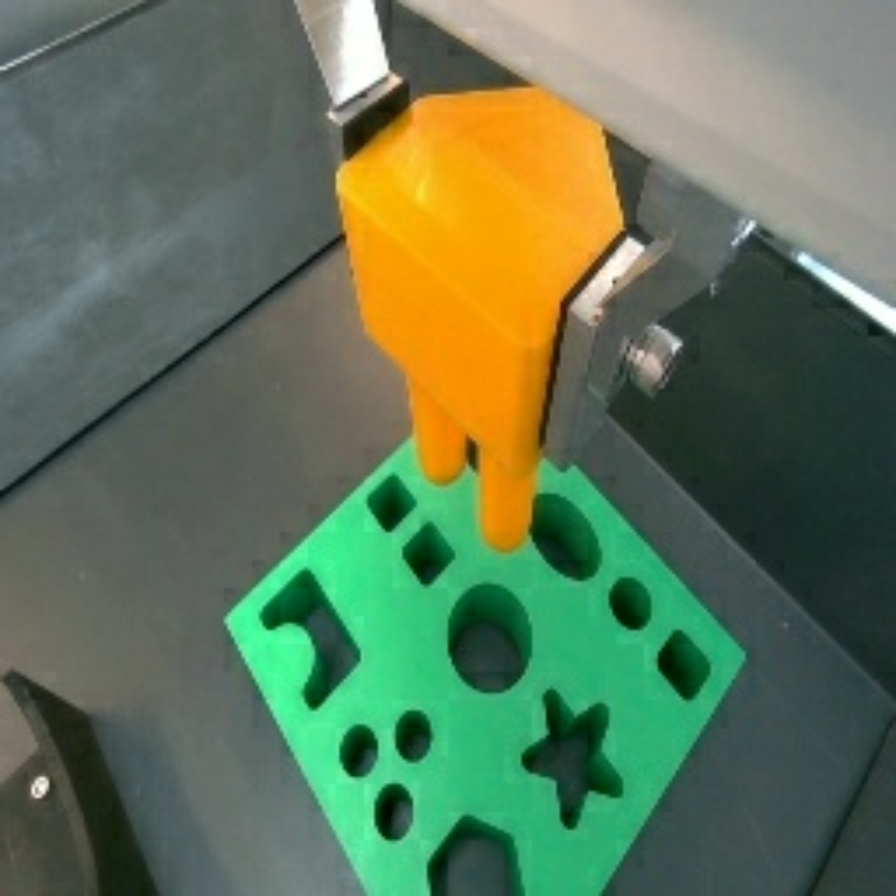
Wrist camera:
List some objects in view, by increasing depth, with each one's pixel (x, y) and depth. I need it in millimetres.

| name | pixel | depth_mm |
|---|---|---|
| black plastic part | [78, 841] | 283 |
| green shape sorting board | [435, 691] | 321 |

